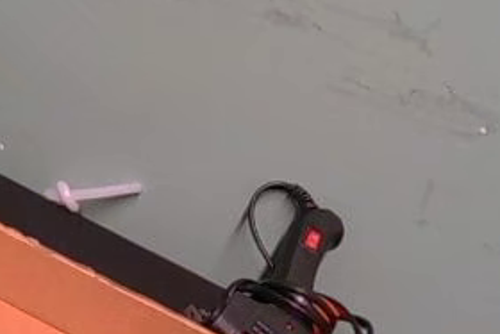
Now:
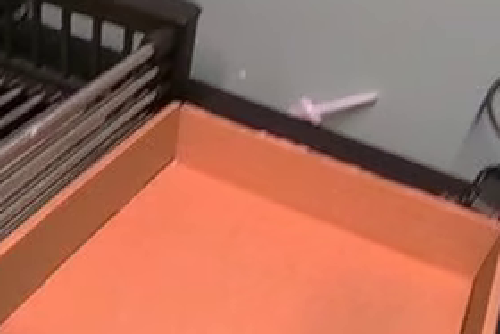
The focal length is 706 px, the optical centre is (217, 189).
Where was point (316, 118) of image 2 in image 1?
[74, 205]
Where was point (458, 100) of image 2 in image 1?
[222, 203]
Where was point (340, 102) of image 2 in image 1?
[99, 191]
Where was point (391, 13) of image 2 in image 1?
[161, 102]
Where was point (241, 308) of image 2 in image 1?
out of view
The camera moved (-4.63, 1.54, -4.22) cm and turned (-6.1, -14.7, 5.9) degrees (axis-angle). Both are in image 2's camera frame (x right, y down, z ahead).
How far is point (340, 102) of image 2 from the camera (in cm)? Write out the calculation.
In image 1: (99, 191)
Lens distortion: small
Without the rotation = (99, 191) rotated by (6.1, 14.7, -5.9) degrees = (278, 118)
Shift in x = 278 - 340 = -62 px
Pixels from centre = 278 - 217 = 61 px
Depth = (focal length × move right - pixels from centre × move ahead) / shift = (706 × (-4.63) - 61 × (-4.22)) / (-62) = (-3268.78 - (-257.42)) / (-62) = -3011.36 / (-62) = 48.6 cm
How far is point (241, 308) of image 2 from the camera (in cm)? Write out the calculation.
In image 1: out of view, so can't triangulate
Depth ≈ 34.1 cm
